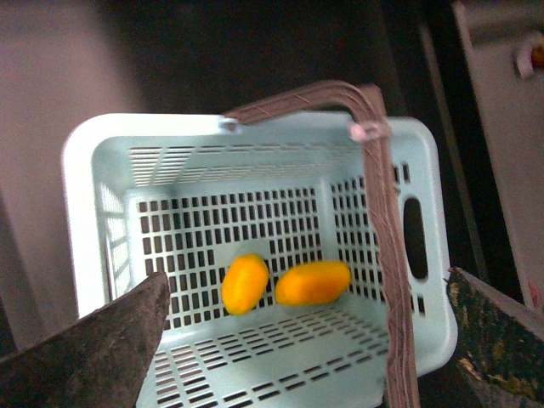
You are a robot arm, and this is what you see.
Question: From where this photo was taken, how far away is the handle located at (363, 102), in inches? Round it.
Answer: Approx. 9 in.

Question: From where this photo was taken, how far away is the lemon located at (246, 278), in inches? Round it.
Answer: Approx. 17 in.

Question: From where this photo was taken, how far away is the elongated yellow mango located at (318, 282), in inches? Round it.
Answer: Approx. 19 in.

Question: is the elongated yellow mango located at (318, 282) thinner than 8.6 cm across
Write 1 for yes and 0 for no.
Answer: 1

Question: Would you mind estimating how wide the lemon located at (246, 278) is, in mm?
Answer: Approx. 56 mm.

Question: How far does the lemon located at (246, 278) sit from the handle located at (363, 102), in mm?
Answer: Approx. 281 mm.

